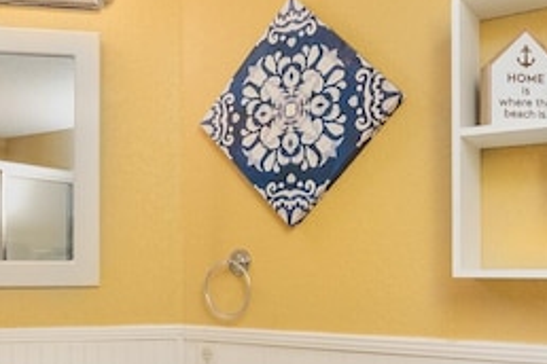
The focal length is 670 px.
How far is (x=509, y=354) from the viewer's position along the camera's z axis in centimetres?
141

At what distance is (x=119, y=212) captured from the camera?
1.89 metres

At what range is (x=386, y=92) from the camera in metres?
1.64

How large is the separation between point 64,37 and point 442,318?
1.25 meters

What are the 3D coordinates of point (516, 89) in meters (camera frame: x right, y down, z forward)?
(0.48, -0.18, 1.39)

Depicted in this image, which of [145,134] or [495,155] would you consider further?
[145,134]

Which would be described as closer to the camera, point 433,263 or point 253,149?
point 433,263

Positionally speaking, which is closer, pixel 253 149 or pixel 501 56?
pixel 501 56

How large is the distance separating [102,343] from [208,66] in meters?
0.84

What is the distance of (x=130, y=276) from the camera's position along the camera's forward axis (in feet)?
6.13

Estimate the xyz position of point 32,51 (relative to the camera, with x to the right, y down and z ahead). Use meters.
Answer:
(-0.66, -0.35, 1.88)

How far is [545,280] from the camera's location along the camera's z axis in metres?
1.40

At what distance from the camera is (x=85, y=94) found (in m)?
1.88

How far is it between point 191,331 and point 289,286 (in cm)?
34

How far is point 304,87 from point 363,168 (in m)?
0.26

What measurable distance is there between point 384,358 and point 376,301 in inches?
5.5

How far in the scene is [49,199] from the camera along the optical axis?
1.83m

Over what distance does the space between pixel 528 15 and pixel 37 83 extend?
4.12 feet

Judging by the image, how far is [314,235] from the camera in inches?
67.5

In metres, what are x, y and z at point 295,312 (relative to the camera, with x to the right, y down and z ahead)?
(0.06, 0.34, 1.71)

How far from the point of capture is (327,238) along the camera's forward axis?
1694mm
